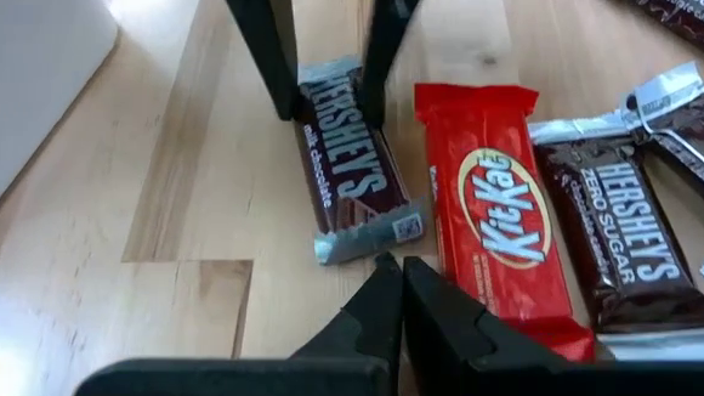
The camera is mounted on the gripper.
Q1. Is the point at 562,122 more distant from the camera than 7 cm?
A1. yes

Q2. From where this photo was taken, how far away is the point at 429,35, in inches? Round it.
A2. I'd estimate 6 in.

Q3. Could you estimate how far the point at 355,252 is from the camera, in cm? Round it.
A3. Roughly 11 cm from the viewpoint.

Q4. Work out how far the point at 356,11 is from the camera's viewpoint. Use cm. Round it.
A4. 15 cm.

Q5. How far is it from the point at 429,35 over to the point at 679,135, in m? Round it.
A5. The distance is about 0.09 m.

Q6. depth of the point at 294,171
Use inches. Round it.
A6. It's roughly 5 in from the lens.

